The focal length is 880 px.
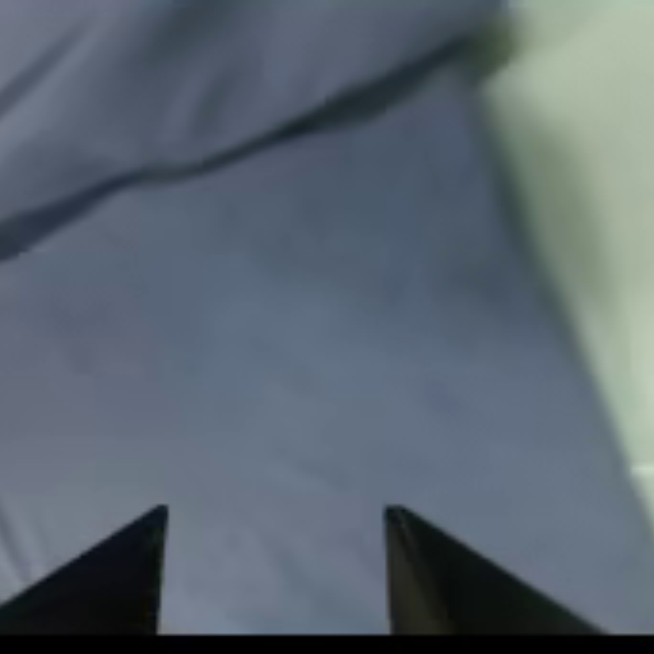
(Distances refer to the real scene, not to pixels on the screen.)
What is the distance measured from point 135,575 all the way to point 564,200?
0.12 m

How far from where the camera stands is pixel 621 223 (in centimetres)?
18.6

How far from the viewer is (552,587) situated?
23.3 centimetres

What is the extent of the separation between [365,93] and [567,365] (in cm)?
7.9

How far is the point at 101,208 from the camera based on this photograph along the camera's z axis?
0.948 ft

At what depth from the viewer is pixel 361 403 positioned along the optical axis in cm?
25.0

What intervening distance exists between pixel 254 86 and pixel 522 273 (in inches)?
3.35

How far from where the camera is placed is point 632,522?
21.1cm

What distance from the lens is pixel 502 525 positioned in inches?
9.26

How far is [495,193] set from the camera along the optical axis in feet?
0.66

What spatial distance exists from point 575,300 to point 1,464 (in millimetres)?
307

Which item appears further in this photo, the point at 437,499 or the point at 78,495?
the point at 78,495

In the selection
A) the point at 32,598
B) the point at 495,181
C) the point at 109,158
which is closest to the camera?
the point at 32,598

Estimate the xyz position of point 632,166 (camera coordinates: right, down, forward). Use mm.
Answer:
(60, -32, 180)

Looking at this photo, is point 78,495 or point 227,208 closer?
point 227,208

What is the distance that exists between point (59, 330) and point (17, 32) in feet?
0.36

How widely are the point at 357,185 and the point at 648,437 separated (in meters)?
0.09

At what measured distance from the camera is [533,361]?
0.21 meters

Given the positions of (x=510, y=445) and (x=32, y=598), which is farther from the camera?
(x=510, y=445)

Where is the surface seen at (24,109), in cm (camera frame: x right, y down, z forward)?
(-10.2, -7.4, 29.4)

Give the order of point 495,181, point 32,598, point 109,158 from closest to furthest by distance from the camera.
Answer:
point 32,598, point 495,181, point 109,158

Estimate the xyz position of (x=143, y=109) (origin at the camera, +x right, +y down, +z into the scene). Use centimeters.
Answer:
(-5.4, -6.4, 25.8)

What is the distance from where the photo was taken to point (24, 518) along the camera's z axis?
415mm
